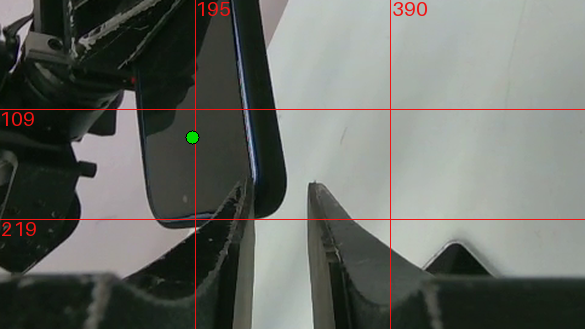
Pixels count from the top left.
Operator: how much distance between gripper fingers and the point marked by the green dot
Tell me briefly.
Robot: I'd put it at 4.6 centimetres.
